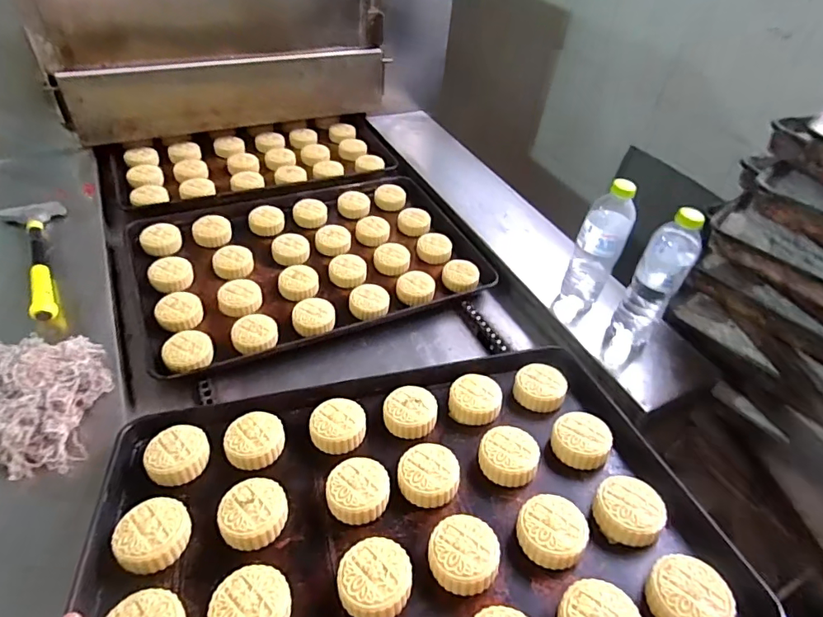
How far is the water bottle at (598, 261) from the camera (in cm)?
77.1
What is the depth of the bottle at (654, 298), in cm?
72.6
